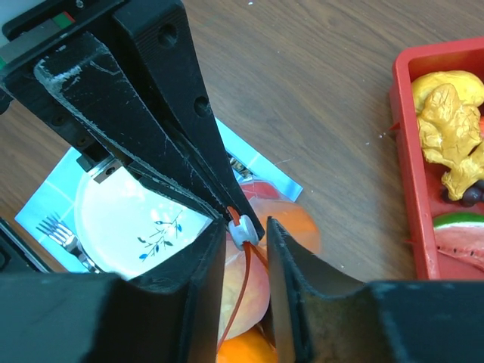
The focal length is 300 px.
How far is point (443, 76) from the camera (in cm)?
33.9
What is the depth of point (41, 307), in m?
0.032
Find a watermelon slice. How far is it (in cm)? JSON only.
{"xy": [459, 231], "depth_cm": 34.3}
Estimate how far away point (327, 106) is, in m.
0.409
